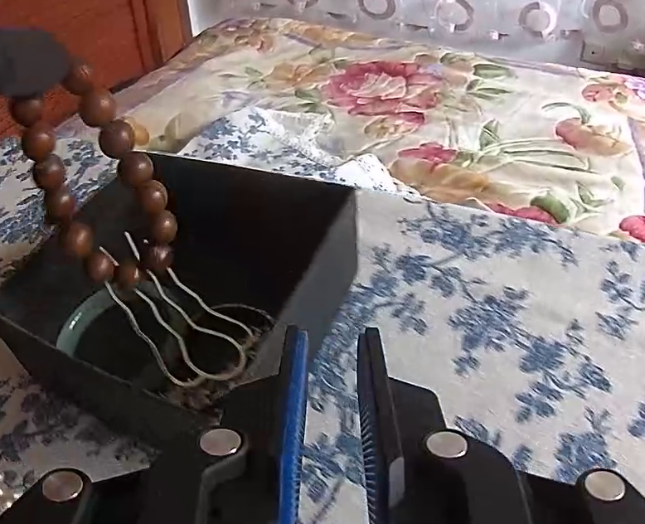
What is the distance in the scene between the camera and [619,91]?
3.348 feet

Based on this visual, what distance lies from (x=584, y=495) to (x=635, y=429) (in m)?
0.16

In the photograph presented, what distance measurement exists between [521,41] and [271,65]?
44.78 inches

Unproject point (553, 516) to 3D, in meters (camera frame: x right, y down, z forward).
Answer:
(0.036, 0.041, 0.069)

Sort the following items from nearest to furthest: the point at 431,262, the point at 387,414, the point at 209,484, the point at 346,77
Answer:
the point at 209,484 → the point at 387,414 → the point at 431,262 → the point at 346,77

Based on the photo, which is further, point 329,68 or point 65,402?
point 329,68

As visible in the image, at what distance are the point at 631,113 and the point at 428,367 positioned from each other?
1.04 meters

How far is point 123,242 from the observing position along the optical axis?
0.26 meters

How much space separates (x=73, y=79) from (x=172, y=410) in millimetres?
111

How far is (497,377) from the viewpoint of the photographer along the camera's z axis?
0.21 m

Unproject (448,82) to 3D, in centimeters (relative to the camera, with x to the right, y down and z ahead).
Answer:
(28.7, -40.6, 109.0)

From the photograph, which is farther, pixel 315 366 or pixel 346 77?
pixel 346 77

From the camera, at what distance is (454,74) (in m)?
1.11

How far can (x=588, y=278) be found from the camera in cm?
25.2

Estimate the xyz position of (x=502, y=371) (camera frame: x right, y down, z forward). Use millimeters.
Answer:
(80, 50, 216)

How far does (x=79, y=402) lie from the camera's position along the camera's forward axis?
0.668 ft

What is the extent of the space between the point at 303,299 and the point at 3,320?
0.407 feet

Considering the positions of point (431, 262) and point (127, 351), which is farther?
point (431, 262)

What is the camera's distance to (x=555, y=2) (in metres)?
1.61

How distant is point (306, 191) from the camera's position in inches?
9.24

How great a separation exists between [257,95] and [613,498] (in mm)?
1128

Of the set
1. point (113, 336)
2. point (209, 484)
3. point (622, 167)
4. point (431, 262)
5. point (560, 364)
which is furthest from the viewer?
point (622, 167)

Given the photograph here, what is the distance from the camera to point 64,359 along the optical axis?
6.64 inches
